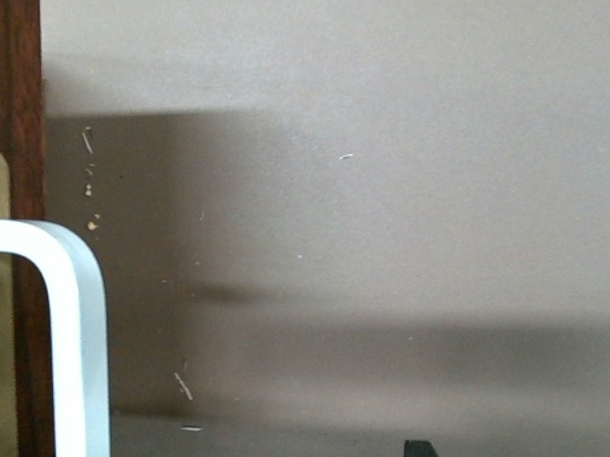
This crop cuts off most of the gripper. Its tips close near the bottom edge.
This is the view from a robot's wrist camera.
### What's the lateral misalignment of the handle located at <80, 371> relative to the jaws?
Taken left-right from the claw, the handle located at <80, 371> is located 0.036 m left.

